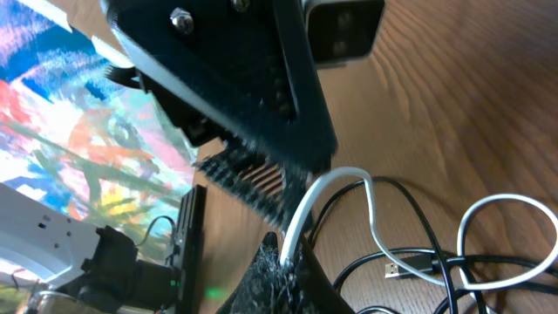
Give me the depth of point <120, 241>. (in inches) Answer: Point <120, 241> sits 15.5 in from the camera.
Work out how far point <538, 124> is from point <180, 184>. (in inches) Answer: As the crow flies, point <538, 124> to point <180, 184> is 43.2 in.
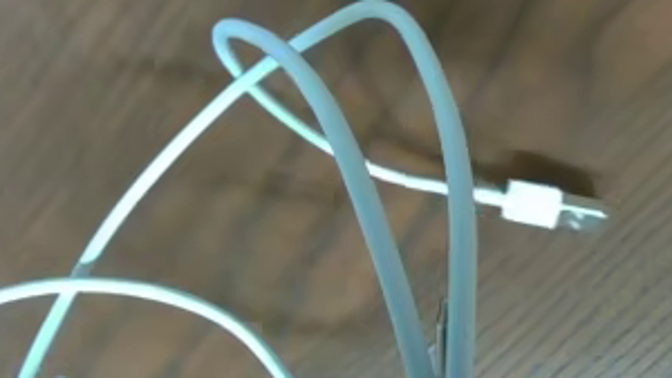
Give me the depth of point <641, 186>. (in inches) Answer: Point <641, 186> sits 7.4 in from the camera.
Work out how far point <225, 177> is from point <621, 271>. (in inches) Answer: As the crow flies, point <225, 177> to point <621, 271> is 4.7 in.
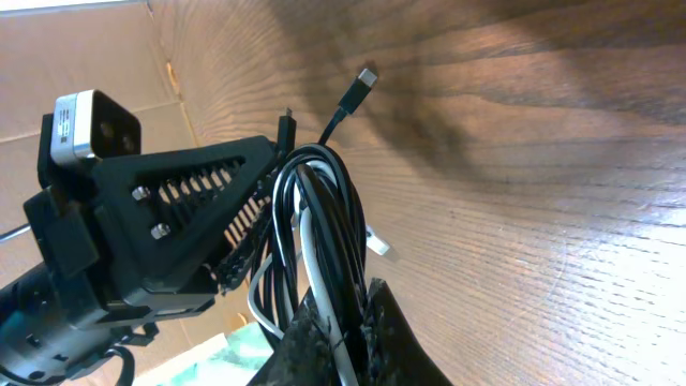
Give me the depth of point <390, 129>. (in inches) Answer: Point <390, 129> sits 7.5 in from the camera.
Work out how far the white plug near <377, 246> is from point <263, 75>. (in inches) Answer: As the crow flies, the white plug near <377, 246> to point <263, 75> is 7.5 in.
